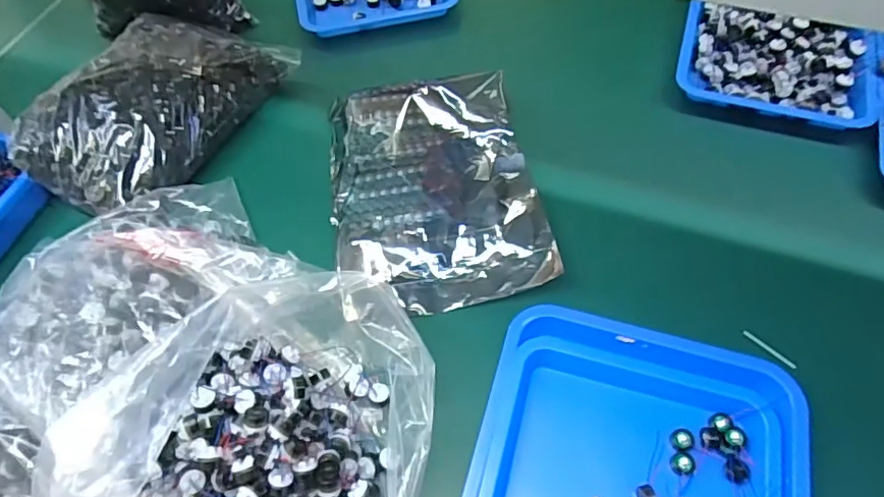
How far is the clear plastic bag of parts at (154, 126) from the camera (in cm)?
77.8
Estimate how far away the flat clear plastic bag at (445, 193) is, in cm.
72.7
